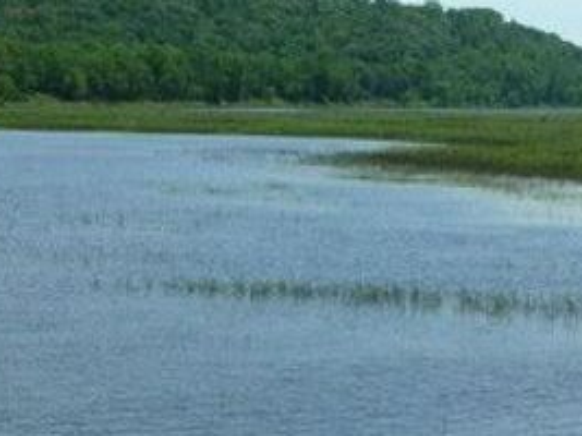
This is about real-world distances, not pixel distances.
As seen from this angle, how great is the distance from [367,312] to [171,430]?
522 inches

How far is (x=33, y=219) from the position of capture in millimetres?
63607

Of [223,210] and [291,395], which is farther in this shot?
[223,210]

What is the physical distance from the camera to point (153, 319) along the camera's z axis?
40021 mm

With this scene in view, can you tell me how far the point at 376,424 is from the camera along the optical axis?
29695 millimetres

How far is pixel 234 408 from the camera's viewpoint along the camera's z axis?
99.8ft

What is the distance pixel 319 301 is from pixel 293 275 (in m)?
4.42

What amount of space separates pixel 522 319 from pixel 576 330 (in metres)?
1.74

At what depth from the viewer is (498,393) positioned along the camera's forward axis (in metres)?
32.4

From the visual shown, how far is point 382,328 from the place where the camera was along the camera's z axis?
39340 millimetres

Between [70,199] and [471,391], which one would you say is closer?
[471,391]

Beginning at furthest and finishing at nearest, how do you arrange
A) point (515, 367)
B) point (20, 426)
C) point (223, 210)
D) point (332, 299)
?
1. point (223, 210)
2. point (332, 299)
3. point (515, 367)
4. point (20, 426)

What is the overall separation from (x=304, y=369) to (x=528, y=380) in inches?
158

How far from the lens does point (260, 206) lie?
7011cm

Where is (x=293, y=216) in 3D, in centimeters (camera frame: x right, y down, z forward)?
(8, -4, 6508)

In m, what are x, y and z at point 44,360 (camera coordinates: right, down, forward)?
(-4.45, 2.58, 34.46)

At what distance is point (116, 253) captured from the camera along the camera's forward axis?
2071 inches

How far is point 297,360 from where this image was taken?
34883 millimetres

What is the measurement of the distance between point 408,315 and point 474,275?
289 inches

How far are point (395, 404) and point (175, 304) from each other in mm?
12111

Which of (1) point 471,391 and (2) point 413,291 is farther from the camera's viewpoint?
(2) point 413,291

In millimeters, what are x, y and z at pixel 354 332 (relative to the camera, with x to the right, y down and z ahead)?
(1287, 2327, 38574)

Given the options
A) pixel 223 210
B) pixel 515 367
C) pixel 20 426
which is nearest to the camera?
pixel 20 426
